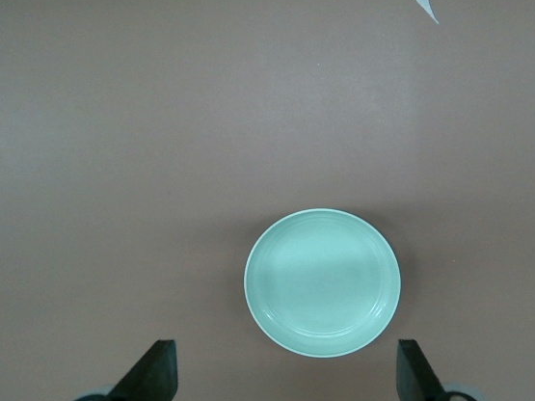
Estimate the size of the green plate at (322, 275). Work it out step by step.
Actual size ≈ 19.4 cm
Opposite edges: (268, 229), (375, 336)
Apparent size = √((375 − 268)² + (336 − 229)²) = 151 px
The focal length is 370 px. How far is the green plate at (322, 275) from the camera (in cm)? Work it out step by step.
Depth = focal length × actual size ÷ apparent size = 370 × 19.4 ÷ 151 = 47.5 cm
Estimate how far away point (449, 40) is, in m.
0.449
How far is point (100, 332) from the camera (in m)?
0.521
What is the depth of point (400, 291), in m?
0.495
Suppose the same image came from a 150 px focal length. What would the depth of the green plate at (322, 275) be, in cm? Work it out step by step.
Depth = focal length × actual size ÷ apparent size = 150 × 19.4 ÷ 151 = 19.3 cm
